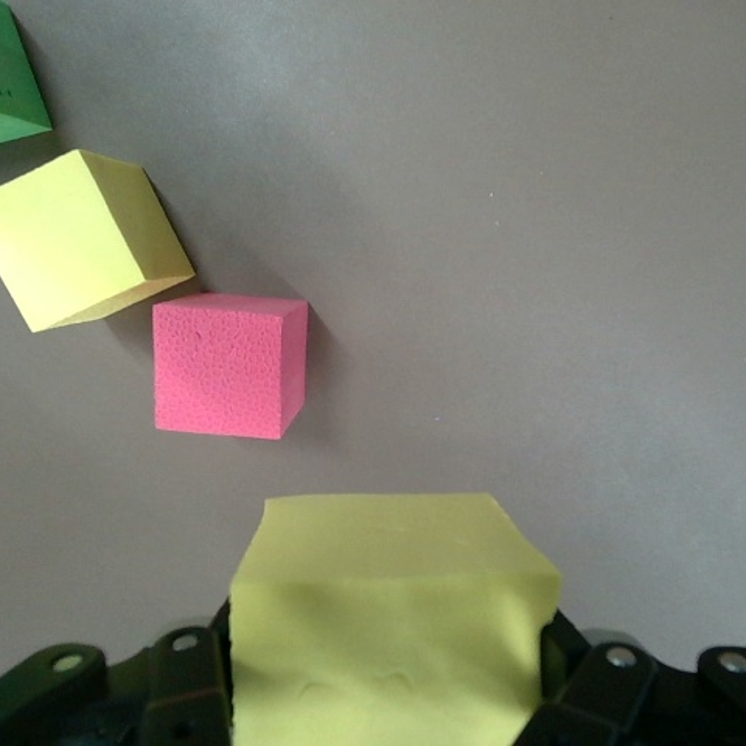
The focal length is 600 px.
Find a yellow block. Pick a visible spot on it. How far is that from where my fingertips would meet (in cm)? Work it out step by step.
Where the fingertips would meet: at (392, 607), depth ~ 16.4 cm
Yellow block: at (78, 240), depth ~ 26.5 cm
Forward = object depth - fingertip depth = 26.5 - 16.4 = 10.1 cm
Right of the fingertips ~ -14.6 cm
Down from the fingertips ~ -12.4 cm
Distance = sqrt(forward**2 + right**2 + down**2) = sqrt(10.1**2 + (-14.6)**2 + (-12.4)**2) = 21.7 cm
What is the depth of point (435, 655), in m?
0.115
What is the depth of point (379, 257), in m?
0.328
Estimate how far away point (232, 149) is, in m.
0.314
